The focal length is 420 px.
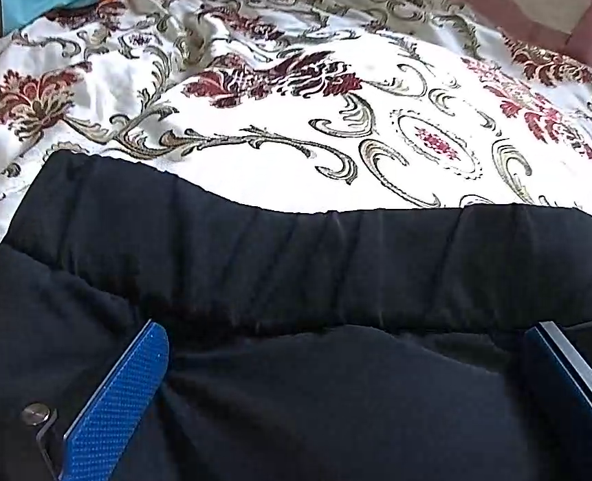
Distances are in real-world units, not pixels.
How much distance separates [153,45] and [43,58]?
15.0cm

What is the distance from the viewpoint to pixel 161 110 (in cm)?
30.2

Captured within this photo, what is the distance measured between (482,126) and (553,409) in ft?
1.05

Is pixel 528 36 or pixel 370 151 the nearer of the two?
pixel 370 151

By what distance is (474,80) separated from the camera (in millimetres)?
402

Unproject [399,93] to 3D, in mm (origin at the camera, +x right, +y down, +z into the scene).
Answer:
(90, -129, 348)

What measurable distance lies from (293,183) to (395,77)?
20.2 centimetres

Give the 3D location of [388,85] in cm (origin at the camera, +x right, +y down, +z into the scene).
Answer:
(8.0, -13.6, 35.0)

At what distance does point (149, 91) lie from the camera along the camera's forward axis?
0.43 metres

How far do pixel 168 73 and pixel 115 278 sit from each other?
40.6 cm

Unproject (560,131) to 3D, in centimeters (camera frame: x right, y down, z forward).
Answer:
(28.8, -11.6, 39.0)

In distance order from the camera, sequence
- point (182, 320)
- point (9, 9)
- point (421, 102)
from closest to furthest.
point (182, 320), point (421, 102), point (9, 9)

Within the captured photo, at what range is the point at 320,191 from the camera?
23.2 cm

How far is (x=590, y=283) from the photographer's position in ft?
0.38

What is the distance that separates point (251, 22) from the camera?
2.114 feet

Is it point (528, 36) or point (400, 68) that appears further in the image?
point (528, 36)

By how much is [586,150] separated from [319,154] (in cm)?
34.3

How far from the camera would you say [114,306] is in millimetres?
126

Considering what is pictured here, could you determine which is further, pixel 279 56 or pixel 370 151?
pixel 279 56

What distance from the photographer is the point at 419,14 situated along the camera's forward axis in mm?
706

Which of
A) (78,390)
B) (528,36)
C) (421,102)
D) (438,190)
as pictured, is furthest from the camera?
(528,36)

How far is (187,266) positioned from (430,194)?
183 millimetres

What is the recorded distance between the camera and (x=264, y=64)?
439mm
